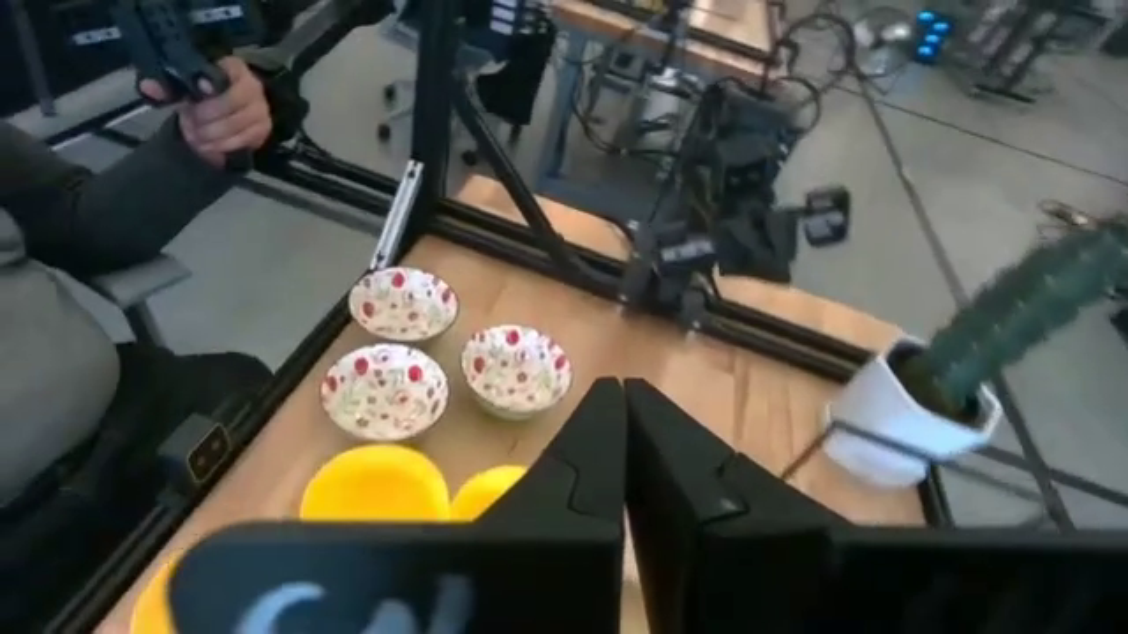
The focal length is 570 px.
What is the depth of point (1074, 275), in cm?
50.8
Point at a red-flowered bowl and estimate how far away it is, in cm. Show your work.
Location: (385, 390)
Edge pixels: (321, 392), (448, 392)
Span in pixels = 448 - 321 = 127 px
Actual span ≈ 13.4 cm
Distance from the camera = focal length × actual span / span in pixels = 570 × 13.4 / 127 = 60.1 cm
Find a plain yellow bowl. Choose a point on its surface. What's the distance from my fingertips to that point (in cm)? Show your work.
Where the fingertips would meet: pixel (615, 412), depth ≈ 10.9 cm
Plain yellow bowl: pixel (378, 485), depth ≈ 55.3 cm
Ahead = object depth - fingertip depth = 55.3 - 10.9 = 44.4 cm
Right of the fingertips ≈ -18.8 cm
Down from the fingertips ≈ 14.7 cm
Total distance = √(ahead² + right² + down²) = √(44.4² + (-18.8)² + 14.7²) = 50.4 cm
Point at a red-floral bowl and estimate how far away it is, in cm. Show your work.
Location: (400, 300)
Edge pixels: (349, 305), (457, 305)
Span in pixels = 457 - 349 = 108 px
Actual span ≈ 13.3 cm
Distance from the camera = focal length × actual span / span in pixels = 570 × 13.3 / 108 = 70.2 cm
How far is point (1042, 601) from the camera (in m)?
0.035
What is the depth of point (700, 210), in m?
0.589
